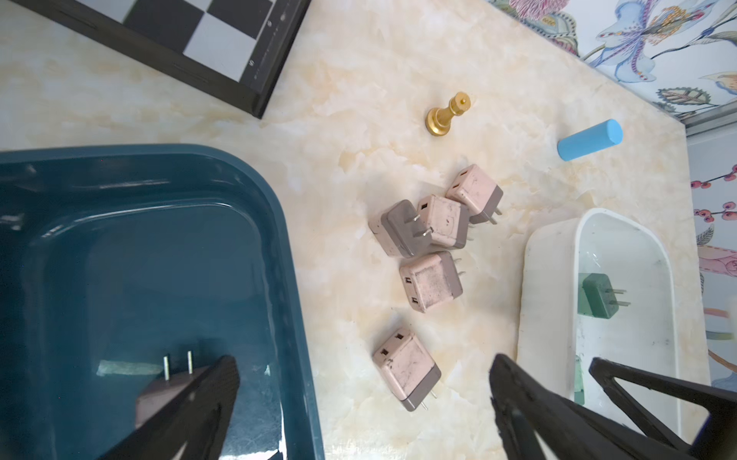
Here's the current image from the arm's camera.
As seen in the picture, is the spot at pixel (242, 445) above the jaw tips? No.
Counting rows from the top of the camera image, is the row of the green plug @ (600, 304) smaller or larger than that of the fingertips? Smaller.
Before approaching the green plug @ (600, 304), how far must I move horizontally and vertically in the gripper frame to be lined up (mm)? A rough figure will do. 242 mm right and 101 mm down.
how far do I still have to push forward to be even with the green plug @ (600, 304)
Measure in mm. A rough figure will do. 141 mm.
